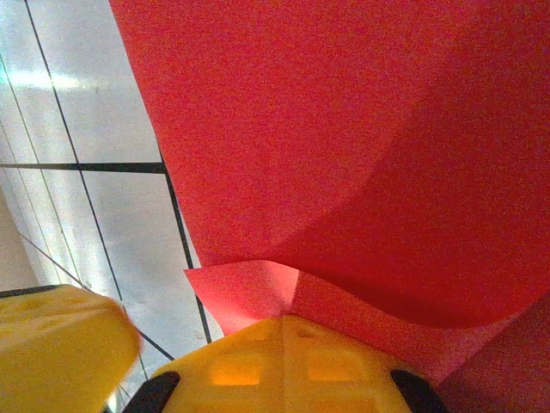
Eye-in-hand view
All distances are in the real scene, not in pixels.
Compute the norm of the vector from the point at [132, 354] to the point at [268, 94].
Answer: The vector from the point at [132, 354] to the point at [268, 94] has a length of 2.8 inches.
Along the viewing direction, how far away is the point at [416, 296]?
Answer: The point at [416, 296] is at a depth of 2.5 inches.
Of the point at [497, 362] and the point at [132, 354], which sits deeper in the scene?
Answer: Between the point at [132, 354] and the point at [497, 362], the one that lies farther from the camera is the point at [132, 354].
